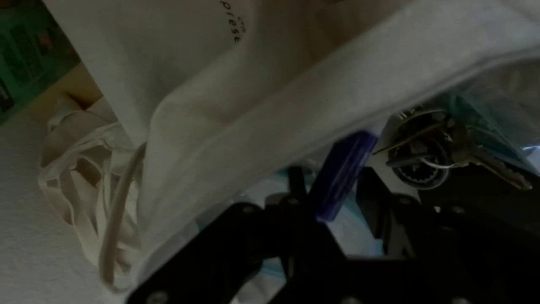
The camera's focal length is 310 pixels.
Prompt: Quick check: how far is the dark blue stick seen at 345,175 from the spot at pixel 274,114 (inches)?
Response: 2.8

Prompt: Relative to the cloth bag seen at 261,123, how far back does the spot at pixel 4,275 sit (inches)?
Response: 9.6

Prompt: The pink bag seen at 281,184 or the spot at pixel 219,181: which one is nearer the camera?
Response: not in this picture

